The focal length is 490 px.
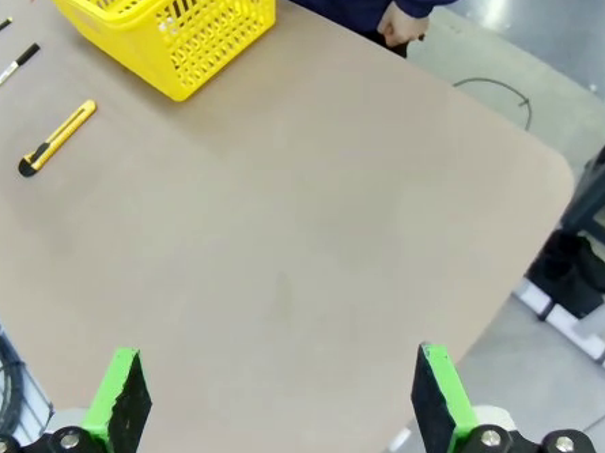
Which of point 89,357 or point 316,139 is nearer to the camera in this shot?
point 89,357

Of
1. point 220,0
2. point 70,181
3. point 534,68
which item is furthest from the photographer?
point 534,68

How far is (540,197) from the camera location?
1.661ft

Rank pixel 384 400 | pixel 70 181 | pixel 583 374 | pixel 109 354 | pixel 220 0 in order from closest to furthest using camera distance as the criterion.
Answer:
pixel 384 400
pixel 109 354
pixel 220 0
pixel 70 181
pixel 583 374

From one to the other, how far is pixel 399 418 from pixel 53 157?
1.790ft

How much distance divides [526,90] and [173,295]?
1.626m

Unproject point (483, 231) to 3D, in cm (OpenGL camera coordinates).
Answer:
(19.0, -0.7, -49.9)

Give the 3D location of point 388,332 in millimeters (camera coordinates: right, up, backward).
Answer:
(83, -103, -469)

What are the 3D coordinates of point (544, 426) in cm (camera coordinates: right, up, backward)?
(67.1, -55.3, -118.0)

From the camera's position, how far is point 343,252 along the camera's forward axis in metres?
0.510

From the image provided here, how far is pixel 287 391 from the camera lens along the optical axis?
457 millimetres

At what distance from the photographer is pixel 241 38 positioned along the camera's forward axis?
61.9 cm

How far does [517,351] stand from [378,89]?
100.7 cm

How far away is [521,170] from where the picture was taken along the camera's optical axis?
1.715ft

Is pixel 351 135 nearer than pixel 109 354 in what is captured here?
No

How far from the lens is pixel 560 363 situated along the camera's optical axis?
1.245 meters

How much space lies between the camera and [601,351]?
3.883 ft

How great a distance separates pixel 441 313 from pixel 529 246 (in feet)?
0.397

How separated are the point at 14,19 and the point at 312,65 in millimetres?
639

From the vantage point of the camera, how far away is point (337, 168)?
21.81 inches

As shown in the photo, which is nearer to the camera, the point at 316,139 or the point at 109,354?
the point at 109,354

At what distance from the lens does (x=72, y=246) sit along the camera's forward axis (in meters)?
0.555

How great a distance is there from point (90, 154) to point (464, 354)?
0.515 meters
